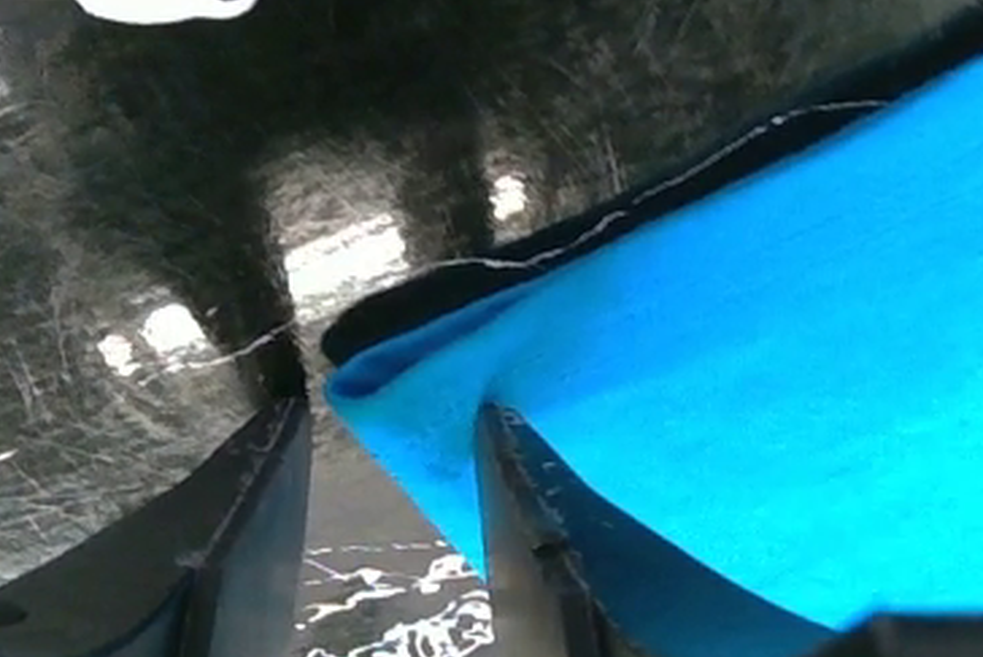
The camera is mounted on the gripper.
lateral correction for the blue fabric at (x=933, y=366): right
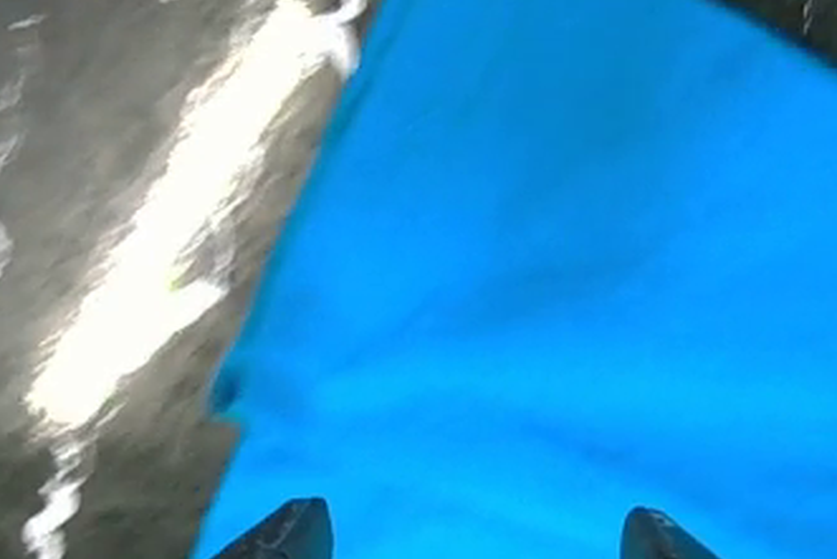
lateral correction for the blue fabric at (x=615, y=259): right
